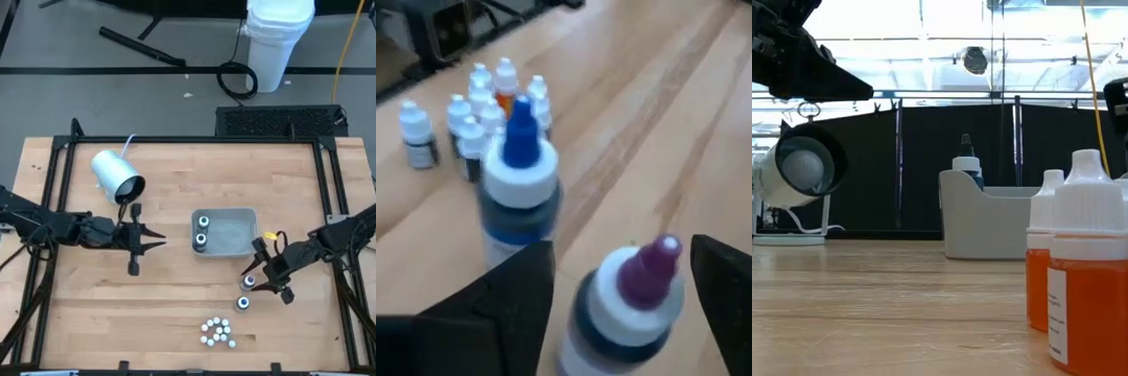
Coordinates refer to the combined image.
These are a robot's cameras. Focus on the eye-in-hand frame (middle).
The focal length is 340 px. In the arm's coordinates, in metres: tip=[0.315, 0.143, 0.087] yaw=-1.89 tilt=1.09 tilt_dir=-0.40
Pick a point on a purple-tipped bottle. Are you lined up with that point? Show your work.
Purple-tipped bottle: pixel (623, 299)
Going straight down, the gripper lands at: (624, 247)
Gap right in the image ~ -0.001 m
Gap up in the image ~ -0.018 m
Image right, in the arm's axes = (cos(yaw), sin(yaw)) = (cos(-1.89), sin(-1.89)) = (-0.314, -0.949)
Image up, in the arm's axes = (-sin(yaw), cos(yaw)) = (0.949, -0.314)
Move = gap right * image right + gap up * image up = -0.001 * (-0.314, -0.949) + (-0.018) * (0.949, -0.314) = (-0.017, 0.007) m
Goal = tip + move = (0.315, 0.143) + (-0.017, 0.007) = (0.298, 0.150) m
Distance to move = sqrt((-0.017)**2 + 0.007**2) = 0.018 m
Lined up (within 0.02 m)? 0.018 < 0.02, so yes
